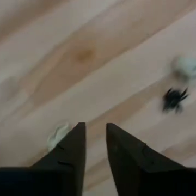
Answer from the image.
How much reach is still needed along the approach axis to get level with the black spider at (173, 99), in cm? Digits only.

8.2

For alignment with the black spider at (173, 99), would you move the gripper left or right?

right

